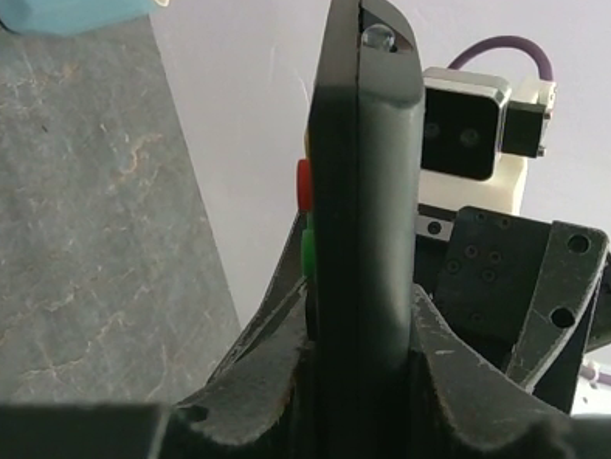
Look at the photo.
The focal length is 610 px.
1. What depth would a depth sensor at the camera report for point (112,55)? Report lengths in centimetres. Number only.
65
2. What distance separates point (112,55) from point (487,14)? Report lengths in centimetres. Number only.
47
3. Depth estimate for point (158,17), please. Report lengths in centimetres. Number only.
84
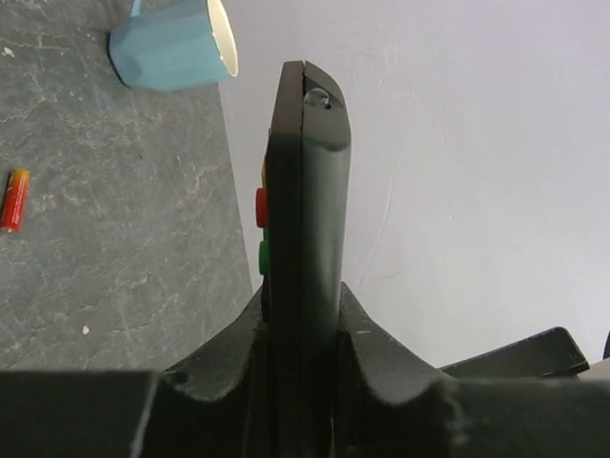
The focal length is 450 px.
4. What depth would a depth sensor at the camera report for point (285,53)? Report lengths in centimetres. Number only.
83
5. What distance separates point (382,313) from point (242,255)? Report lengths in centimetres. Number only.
27
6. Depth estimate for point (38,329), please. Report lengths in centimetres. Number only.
29
